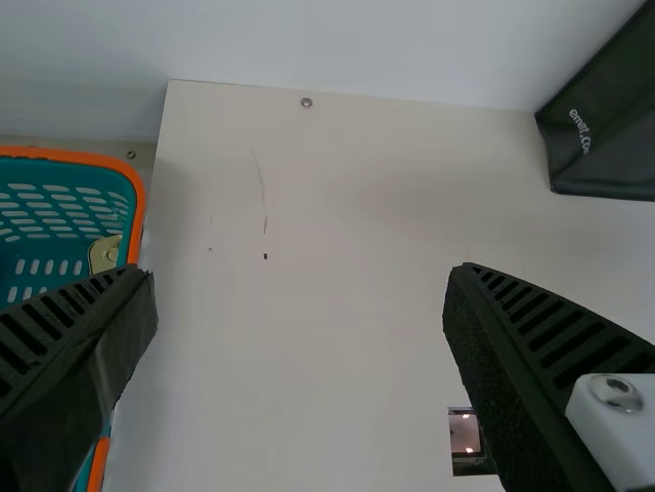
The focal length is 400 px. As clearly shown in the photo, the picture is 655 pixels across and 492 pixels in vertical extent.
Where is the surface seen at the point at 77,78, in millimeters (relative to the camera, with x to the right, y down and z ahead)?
(-307, -197, 484)

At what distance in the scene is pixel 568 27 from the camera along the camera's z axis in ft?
1.406

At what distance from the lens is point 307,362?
394mm

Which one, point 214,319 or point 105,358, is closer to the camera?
point 105,358

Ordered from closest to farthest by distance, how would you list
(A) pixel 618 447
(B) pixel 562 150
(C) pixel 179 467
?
(A) pixel 618 447
(C) pixel 179 467
(B) pixel 562 150

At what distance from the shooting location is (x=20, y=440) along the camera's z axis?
0.064 metres

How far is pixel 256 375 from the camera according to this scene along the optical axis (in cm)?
38.3

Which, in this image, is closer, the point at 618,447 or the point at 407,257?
the point at 618,447

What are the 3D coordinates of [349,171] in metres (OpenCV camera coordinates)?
(0.026, -0.081, 0.479)

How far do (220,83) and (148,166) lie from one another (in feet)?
0.445

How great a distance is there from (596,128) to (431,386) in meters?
0.350

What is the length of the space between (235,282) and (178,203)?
0.361 ft

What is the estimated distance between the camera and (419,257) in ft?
1.482

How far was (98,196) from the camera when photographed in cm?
44.0

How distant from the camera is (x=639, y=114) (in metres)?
0.402

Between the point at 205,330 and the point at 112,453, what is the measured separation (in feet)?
0.416

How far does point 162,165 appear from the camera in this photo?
448mm

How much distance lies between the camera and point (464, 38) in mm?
441

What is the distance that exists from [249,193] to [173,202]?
3.24 inches

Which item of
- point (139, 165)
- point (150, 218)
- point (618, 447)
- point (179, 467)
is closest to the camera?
point (618, 447)

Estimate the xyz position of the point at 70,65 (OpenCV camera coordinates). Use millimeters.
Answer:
(-303, -205, 464)

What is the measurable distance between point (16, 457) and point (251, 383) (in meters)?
0.333
